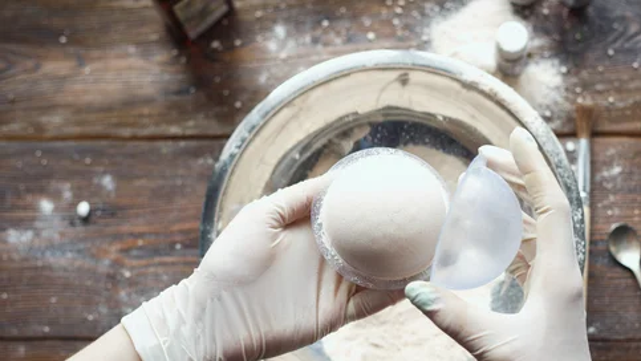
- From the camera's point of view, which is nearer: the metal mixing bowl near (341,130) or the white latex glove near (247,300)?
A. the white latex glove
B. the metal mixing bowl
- A
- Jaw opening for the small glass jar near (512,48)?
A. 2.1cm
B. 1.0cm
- A
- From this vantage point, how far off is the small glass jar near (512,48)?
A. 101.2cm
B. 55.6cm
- B
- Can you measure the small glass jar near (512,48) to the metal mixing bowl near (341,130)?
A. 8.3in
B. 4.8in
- B
